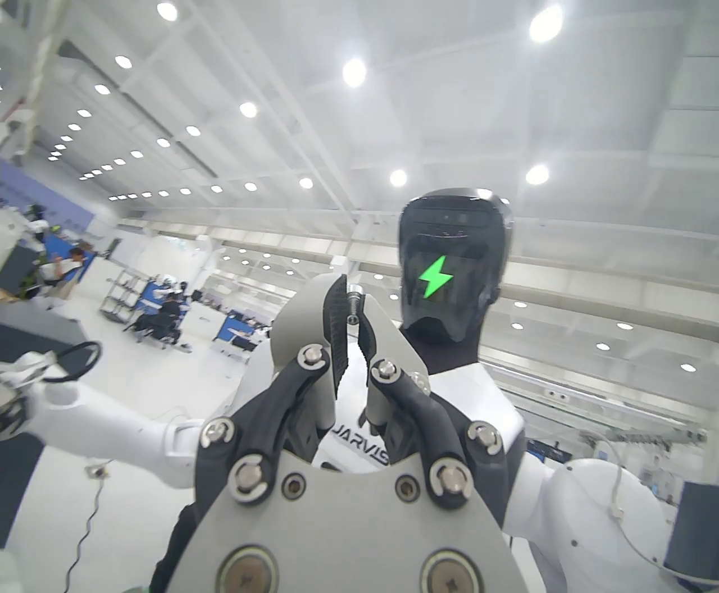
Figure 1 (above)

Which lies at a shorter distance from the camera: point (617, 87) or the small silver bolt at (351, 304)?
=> Looks like the small silver bolt at (351, 304).
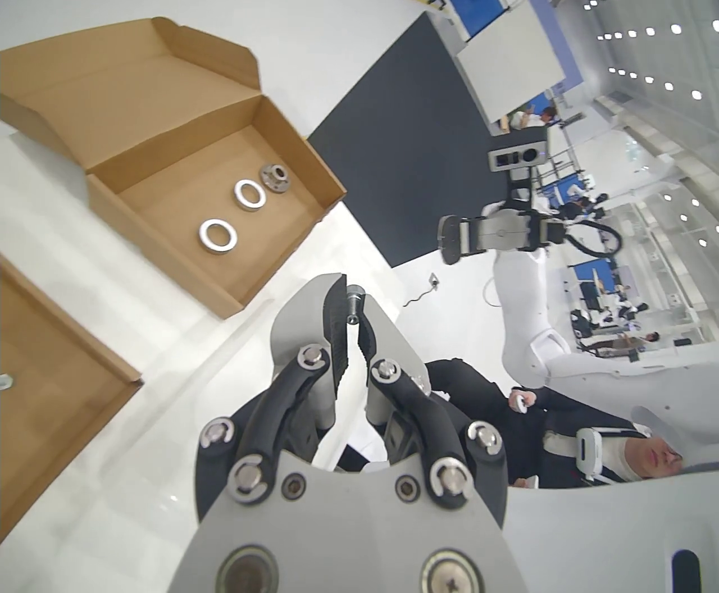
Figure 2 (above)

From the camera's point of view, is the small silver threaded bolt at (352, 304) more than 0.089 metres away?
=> yes
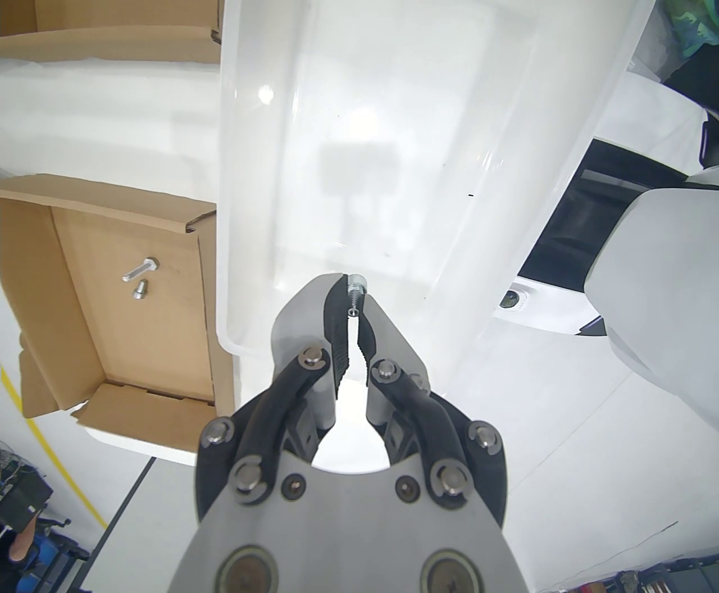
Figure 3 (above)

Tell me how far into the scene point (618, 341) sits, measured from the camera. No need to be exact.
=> Estimated at 0.3 metres.
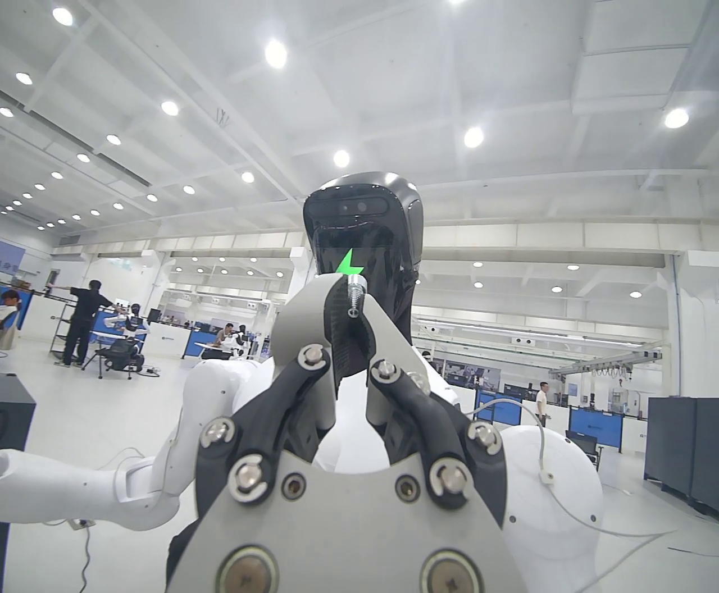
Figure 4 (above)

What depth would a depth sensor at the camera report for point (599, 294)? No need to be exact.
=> I'd say 5.6 metres.
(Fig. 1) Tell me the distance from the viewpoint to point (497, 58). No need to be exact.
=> Roughly 2.5 metres.
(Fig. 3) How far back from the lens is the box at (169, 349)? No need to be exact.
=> Roughly 0.4 metres.
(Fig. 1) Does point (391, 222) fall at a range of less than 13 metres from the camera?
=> yes
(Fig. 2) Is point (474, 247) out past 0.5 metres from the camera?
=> no
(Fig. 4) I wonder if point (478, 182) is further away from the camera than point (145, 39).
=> yes
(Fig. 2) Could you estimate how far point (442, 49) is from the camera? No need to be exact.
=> Roughly 0.8 metres.
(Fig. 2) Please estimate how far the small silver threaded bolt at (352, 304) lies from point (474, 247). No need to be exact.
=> Around 0.3 metres.
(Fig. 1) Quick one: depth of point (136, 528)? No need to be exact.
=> That's 1.3 metres.
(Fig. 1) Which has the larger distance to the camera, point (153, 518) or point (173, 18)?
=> Point (173, 18) lies farther out.
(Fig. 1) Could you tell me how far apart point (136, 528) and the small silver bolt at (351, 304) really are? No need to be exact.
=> ~2.0 metres
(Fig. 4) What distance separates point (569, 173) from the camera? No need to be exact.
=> Close to 3.7 metres.
